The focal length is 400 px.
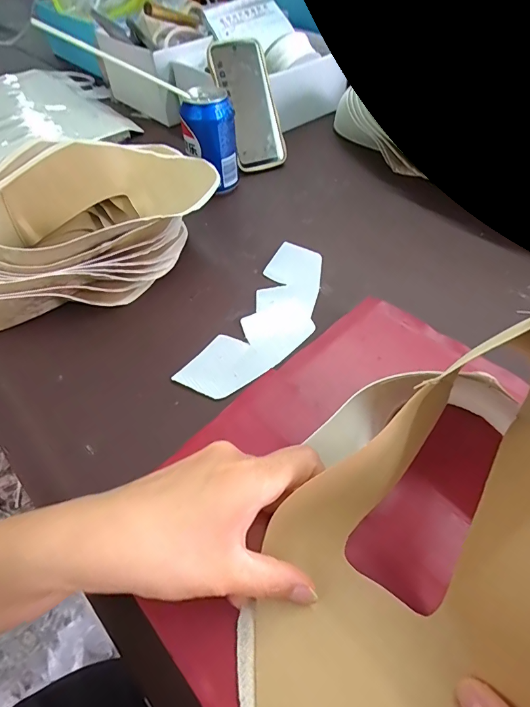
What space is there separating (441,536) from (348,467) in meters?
0.101

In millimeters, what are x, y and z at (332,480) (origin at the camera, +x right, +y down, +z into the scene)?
(35, 65, 203)

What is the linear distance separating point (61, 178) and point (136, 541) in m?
0.426

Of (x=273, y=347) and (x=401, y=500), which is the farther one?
(x=273, y=347)

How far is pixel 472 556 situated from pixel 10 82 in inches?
49.34

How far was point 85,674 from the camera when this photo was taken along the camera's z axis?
0.390 m

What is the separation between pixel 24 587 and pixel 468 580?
0.697ft

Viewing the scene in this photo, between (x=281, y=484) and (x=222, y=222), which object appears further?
(x=222, y=222)

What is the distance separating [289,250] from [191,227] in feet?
0.411

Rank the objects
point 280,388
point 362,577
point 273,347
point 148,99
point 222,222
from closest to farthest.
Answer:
point 362,577, point 280,388, point 273,347, point 222,222, point 148,99

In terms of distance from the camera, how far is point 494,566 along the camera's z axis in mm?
188

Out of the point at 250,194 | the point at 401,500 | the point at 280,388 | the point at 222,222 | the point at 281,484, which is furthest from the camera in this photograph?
the point at 250,194

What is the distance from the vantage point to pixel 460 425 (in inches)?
11.41

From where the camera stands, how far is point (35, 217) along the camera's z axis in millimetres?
458

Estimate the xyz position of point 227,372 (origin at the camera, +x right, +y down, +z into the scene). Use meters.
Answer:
(-0.034, 0.017, 0.354)

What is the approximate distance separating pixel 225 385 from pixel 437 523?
0.617ft

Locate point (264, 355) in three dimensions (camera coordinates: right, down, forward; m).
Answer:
(-0.001, 0.002, 0.366)

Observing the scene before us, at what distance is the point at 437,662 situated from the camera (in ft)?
0.657

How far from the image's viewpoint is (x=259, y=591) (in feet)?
0.650

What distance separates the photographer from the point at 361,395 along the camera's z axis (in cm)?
25.1

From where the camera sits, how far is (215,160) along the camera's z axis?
1.656ft

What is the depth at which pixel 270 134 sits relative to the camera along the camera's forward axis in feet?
1.942

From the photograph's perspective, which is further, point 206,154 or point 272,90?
point 272,90
